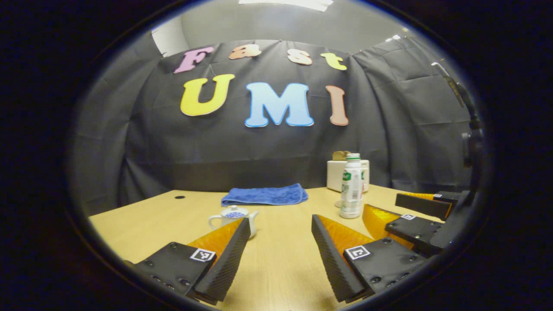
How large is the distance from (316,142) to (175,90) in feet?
3.488

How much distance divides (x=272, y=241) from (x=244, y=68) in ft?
3.602

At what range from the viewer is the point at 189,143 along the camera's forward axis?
67.6 cm

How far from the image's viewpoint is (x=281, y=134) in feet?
2.468

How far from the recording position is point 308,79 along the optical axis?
2.664 ft

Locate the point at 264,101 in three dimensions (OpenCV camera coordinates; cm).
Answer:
(-7.7, -39.0, 75.3)

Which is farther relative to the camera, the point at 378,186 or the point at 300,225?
the point at 378,186

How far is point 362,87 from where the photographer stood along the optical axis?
841 mm

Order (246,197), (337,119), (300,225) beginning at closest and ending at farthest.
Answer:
(300,225) < (246,197) < (337,119)

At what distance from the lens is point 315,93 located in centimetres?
80.3

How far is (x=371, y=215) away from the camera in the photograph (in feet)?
0.324

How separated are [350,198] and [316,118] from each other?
2.015 ft

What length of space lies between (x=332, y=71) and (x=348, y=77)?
0.529 feet

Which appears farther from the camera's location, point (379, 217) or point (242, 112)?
point (242, 112)

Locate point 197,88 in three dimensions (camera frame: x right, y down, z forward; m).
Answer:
(-0.533, -0.538, 0.697)

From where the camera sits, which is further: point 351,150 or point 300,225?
point 351,150

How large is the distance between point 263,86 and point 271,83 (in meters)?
0.063

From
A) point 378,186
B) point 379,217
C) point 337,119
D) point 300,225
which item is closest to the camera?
point 379,217

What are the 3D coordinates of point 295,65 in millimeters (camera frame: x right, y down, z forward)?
(140, -823, 819)

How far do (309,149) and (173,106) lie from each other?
94.1 cm

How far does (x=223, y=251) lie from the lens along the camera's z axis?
0.070 metres

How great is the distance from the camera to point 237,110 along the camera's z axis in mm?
730

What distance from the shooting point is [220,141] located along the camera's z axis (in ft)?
2.321
